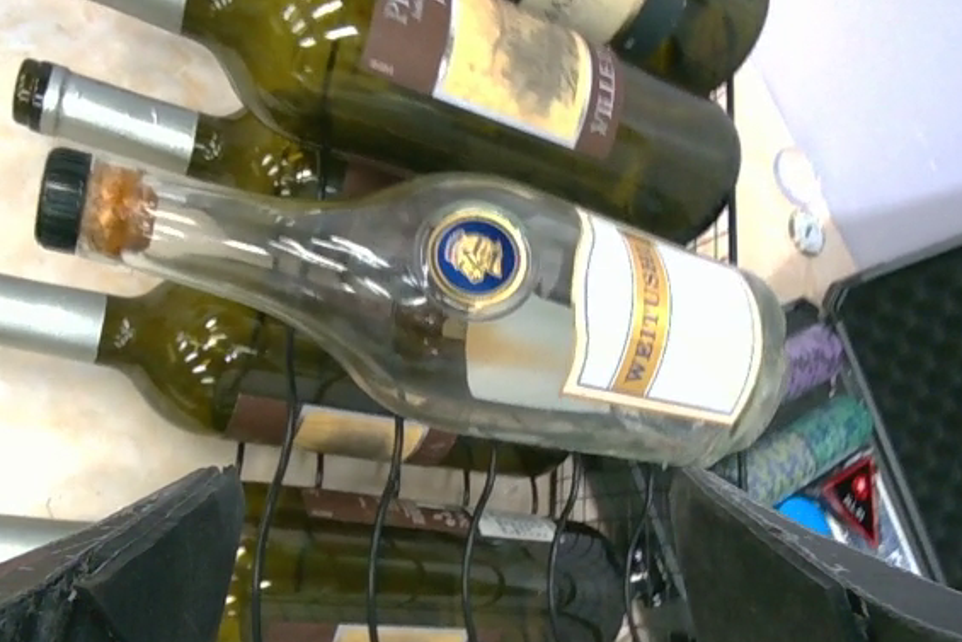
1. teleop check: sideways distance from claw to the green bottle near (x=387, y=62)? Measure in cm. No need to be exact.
From here, 2 centimetres to the left.
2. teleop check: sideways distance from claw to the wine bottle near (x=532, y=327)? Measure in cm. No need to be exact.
From here, 2 centimetres to the right.
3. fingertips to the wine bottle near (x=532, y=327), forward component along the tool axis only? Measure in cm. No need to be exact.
8 centimetres ahead.
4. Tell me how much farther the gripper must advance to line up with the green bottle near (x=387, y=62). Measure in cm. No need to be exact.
15 centimetres along the approach axis.
